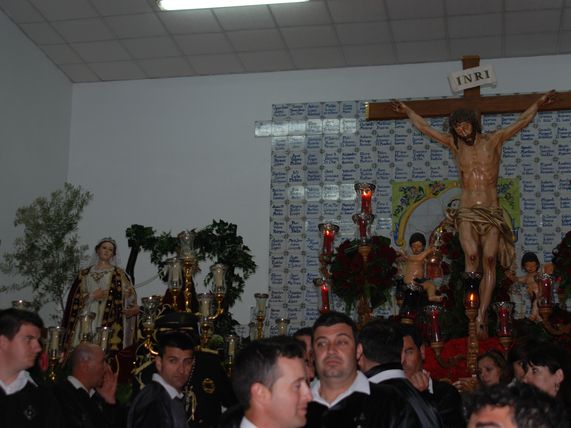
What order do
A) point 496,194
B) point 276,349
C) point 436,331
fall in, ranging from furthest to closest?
1. point 496,194
2. point 436,331
3. point 276,349

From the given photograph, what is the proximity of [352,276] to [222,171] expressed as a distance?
510 centimetres

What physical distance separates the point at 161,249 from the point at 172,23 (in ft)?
10.9

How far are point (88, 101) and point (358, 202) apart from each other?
4.50 m

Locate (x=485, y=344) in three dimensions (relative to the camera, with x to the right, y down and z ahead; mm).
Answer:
(1821, 1189, 7963)

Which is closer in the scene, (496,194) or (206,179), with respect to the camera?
(496,194)

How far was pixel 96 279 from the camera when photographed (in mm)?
9983

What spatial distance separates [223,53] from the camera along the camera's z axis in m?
12.6

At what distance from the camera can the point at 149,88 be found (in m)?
13.3

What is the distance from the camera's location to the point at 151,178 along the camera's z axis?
1285cm

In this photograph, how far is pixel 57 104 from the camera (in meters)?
12.9

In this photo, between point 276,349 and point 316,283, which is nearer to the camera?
point 276,349

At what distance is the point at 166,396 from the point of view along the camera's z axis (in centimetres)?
472

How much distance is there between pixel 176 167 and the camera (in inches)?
505

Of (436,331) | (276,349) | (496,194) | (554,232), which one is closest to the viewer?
(276,349)

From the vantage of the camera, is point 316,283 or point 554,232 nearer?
point 316,283

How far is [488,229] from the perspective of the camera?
904cm

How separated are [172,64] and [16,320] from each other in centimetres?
893

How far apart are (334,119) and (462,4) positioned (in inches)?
98.0

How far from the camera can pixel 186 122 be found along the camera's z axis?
12963 mm

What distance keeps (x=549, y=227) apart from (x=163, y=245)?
513 centimetres

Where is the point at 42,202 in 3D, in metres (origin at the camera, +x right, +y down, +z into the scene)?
(-3.15, -0.15, 11.24)

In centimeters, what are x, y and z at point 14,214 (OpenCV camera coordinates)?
(-359, 1, 1148)
